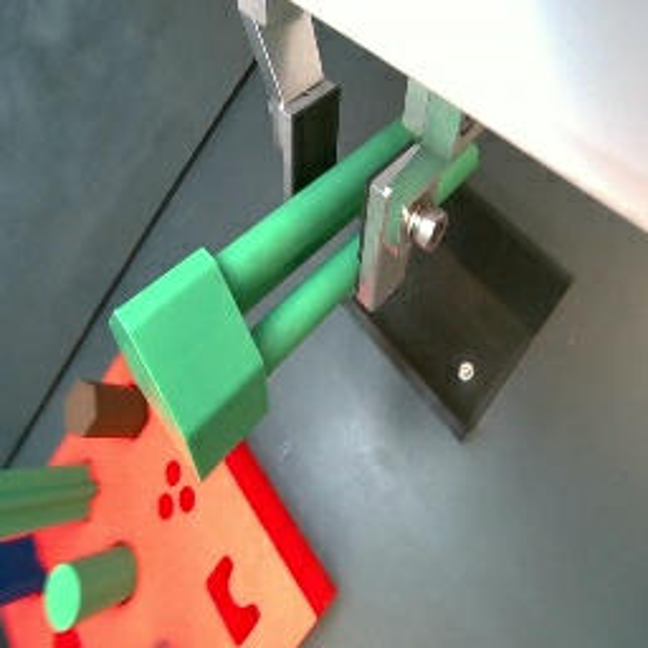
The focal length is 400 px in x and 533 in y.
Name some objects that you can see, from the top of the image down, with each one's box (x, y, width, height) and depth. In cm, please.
1. green cylinder: [215, 119, 198, 192], 13.0 cm
2. green cylinder: [251, 235, 108, 140], 14.6 cm
3. brown hexagonal peg: [66, 380, 81, 58], 28.1 cm
4. red board with holes: [3, 413, 331, 235], 29.0 cm
5. green grooved peg: [0, 466, 99, 73], 28.1 cm
6. green grooved peg: [43, 544, 94, 89], 26.3 cm

